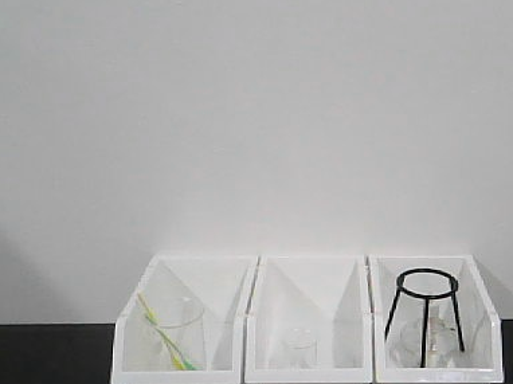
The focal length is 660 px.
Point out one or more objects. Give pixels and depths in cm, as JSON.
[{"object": "clear flask in right bin", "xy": [426, 340], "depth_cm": 89.6}, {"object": "black wire tripod stand", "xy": [427, 282], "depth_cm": 98.3}, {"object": "yellow green stirring rod", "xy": [179, 356], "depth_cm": 90.6}]
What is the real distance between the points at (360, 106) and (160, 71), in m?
0.268
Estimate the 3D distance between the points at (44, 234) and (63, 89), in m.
0.218
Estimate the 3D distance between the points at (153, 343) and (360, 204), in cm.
34.3
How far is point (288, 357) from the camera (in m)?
0.913
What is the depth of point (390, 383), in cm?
80.1
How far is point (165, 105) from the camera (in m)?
0.887
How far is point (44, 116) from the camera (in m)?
0.897
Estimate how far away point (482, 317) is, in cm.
85.7
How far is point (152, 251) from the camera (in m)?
0.971
